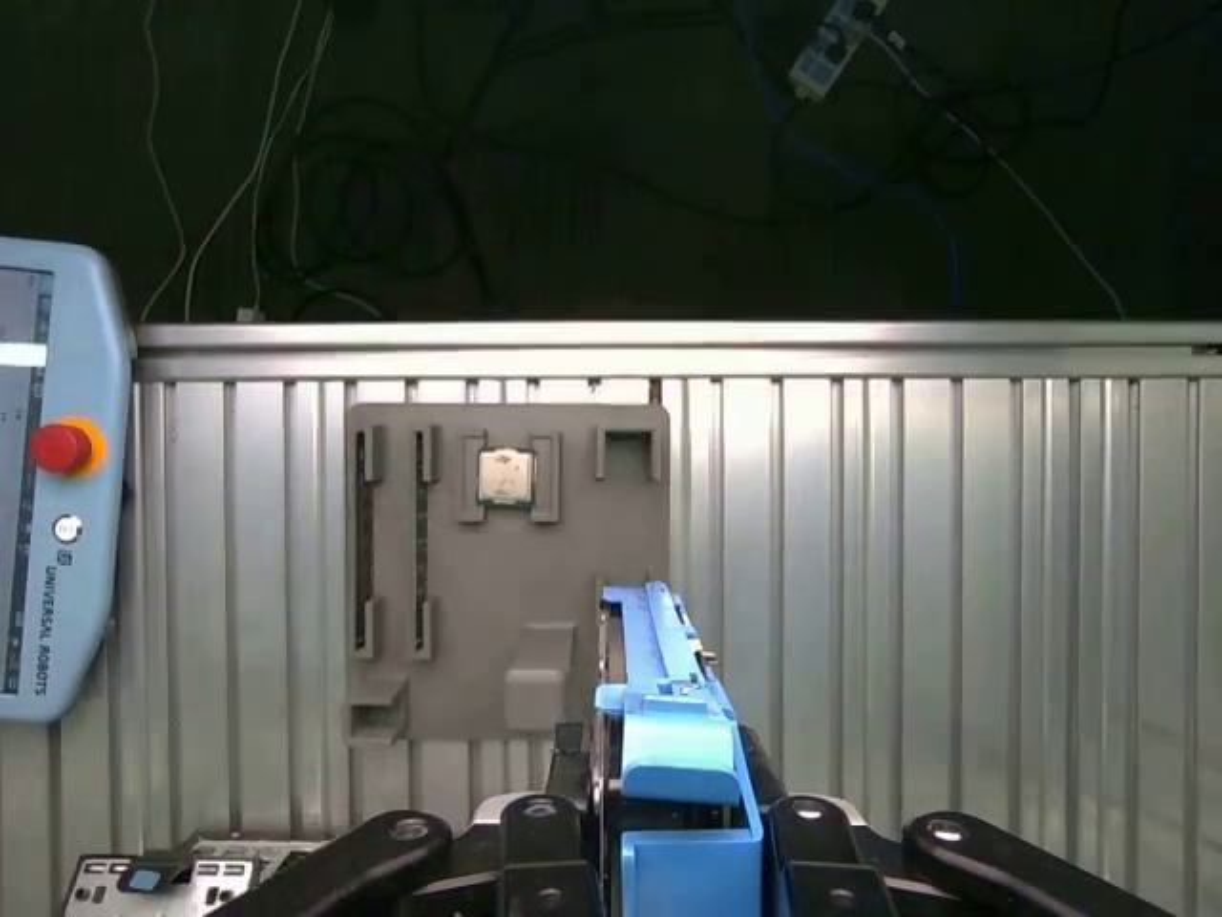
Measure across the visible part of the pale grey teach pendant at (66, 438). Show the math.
Physical size ≈ 28.7 cm
Edge pixels: (66, 245), (66, 711)
Apparent size = 711 - 245 = 466 px
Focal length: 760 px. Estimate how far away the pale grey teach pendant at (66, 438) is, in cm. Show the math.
Distance = focal length × physical size / apparent size = 760 × 28.7 / 466 = 46.8 cm
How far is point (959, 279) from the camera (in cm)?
133.3
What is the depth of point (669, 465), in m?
0.493
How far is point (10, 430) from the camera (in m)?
0.456
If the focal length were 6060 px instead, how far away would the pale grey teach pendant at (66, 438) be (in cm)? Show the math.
Distance = focal length × physical size / apparent size = 6060 × 28.7 / 466 = 373.2 cm
